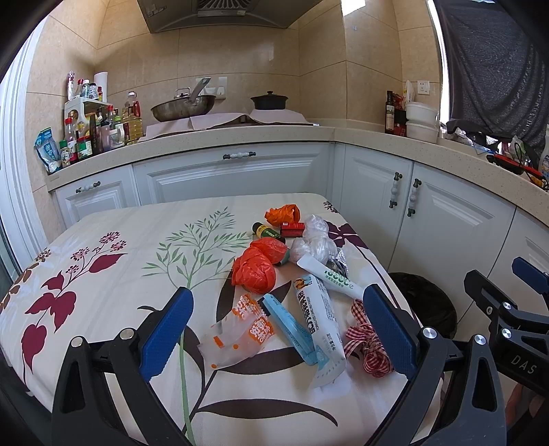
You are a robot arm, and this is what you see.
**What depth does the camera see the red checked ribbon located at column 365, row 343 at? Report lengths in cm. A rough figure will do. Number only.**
16

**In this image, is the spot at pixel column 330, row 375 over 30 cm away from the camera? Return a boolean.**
false

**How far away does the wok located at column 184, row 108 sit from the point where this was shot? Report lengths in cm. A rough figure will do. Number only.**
71

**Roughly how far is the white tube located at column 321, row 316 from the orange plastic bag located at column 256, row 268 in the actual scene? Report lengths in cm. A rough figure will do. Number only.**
9

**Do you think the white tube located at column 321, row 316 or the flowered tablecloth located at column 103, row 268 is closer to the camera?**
white tube

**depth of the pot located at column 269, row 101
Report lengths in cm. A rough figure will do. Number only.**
89

